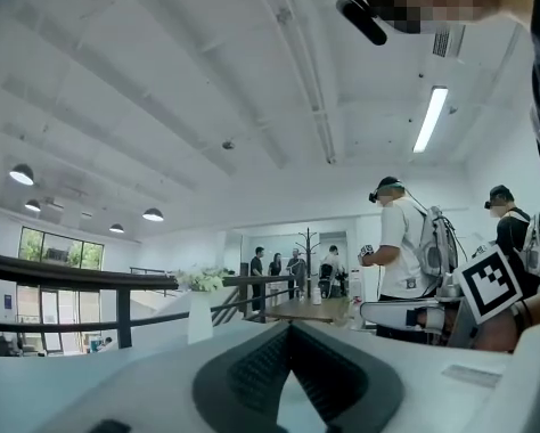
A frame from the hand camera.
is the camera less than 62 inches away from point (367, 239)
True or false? false
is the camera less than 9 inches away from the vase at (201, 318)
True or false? false
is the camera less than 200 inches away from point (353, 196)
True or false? true
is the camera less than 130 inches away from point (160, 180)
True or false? false
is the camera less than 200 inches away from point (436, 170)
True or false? true
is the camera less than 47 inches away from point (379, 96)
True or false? false
